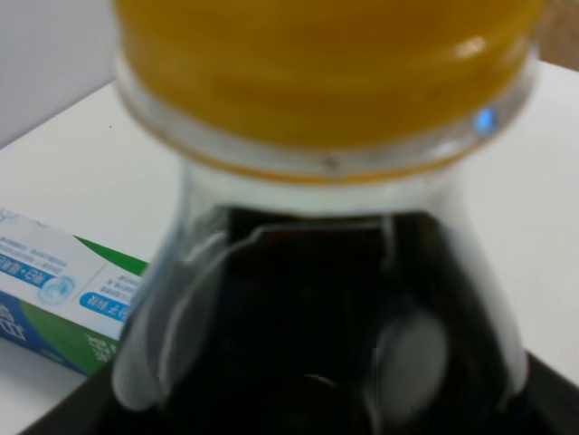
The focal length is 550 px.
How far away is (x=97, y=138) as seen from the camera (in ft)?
1.32

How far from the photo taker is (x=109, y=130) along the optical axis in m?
0.41

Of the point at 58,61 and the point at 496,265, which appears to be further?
the point at 58,61

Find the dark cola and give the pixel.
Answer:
(308, 326)

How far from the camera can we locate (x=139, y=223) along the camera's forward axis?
1.126 ft

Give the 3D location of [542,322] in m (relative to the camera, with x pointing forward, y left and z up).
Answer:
(0.299, -0.134, -0.055)

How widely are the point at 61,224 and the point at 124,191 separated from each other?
45 mm

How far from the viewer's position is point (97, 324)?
0.22 meters

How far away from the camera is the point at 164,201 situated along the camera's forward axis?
35.8cm

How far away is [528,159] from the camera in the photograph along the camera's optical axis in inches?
15.83

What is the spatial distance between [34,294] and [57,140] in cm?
19.8

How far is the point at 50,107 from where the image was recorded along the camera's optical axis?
417 mm

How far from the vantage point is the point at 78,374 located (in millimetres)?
258

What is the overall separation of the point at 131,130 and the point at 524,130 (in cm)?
30.0

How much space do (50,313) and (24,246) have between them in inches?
1.62

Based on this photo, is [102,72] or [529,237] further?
[102,72]

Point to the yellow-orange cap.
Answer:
(326,64)

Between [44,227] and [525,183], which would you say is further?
[525,183]

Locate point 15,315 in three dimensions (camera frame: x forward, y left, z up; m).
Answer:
(0.245, 0.122, -0.042)
